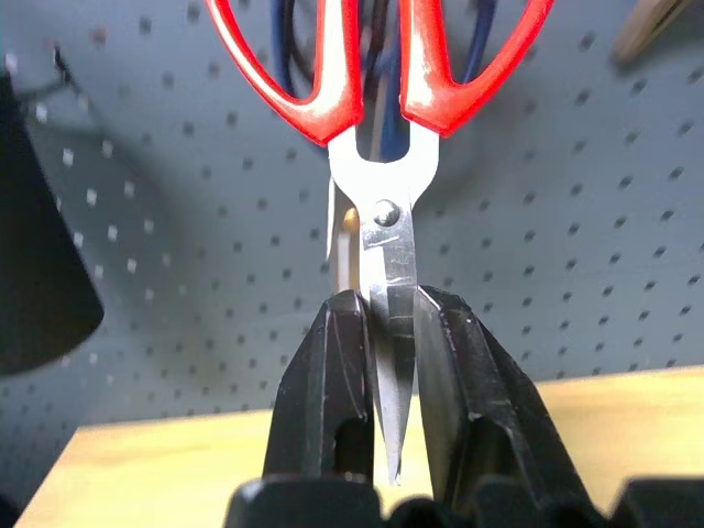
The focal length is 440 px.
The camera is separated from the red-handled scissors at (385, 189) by 10.4 centimetres.
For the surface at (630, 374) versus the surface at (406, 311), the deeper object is the surface at (630, 374).
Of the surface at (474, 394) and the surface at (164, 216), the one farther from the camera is the surface at (164, 216).
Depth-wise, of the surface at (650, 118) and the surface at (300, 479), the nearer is the surface at (300, 479).
